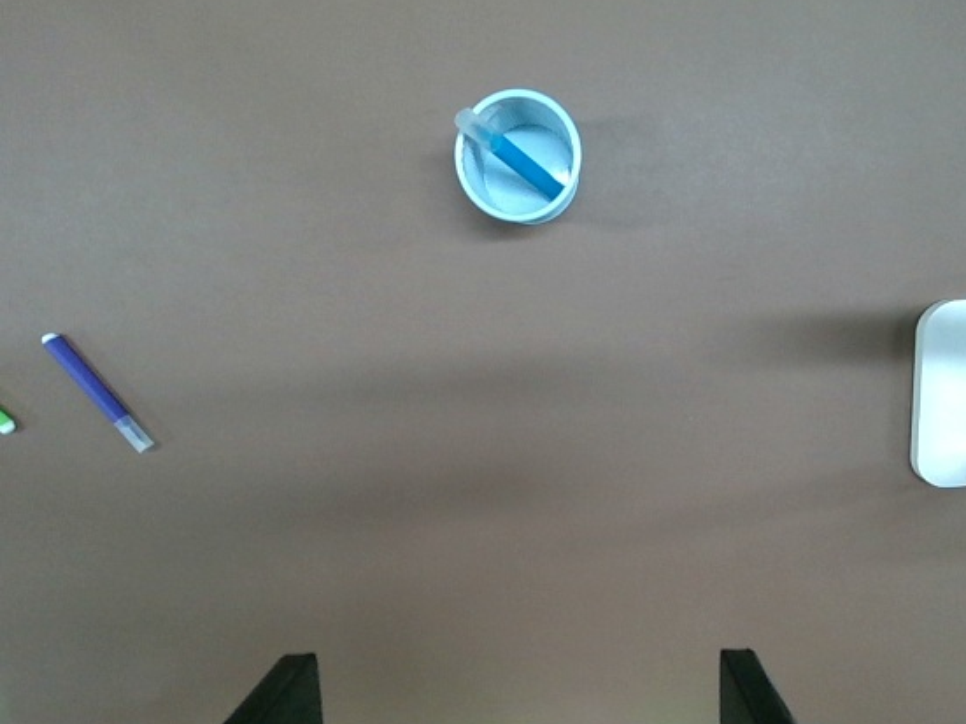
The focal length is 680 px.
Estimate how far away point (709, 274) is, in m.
0.588
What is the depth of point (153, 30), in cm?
55.6
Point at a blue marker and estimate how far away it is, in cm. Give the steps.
Position in the image: (56, 342)
Opposite edges: (48, 334), (147, 448)
Size in the image = sqrt((147 - 48)^2 + (448 - 334)^2) = 151 px
Real size: about 13.1 cm
Depth = focal length * real size / size in the image = 680 * 13.1 / 151 = 59.0 cm
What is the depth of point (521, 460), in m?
0.634
